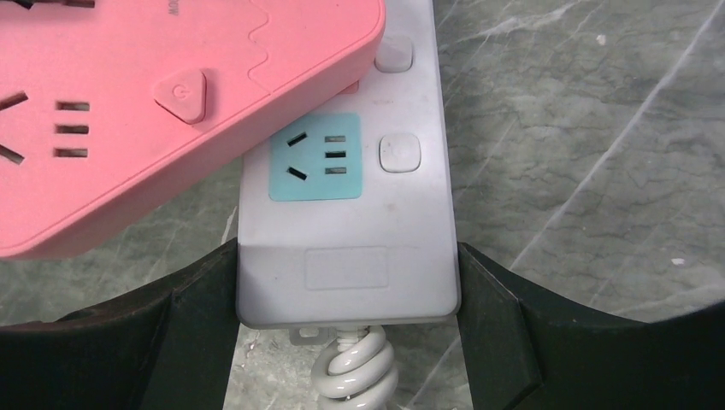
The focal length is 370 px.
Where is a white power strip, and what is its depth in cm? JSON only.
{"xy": [350, 256], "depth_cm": 12.3}
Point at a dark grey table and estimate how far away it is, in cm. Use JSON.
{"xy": [581, 171], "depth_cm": 17.0}
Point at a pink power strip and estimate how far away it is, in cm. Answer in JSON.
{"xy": [128, 111], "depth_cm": 9.9}
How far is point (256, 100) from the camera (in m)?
0.10
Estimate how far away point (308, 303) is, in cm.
11.9
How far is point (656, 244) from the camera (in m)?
0.16
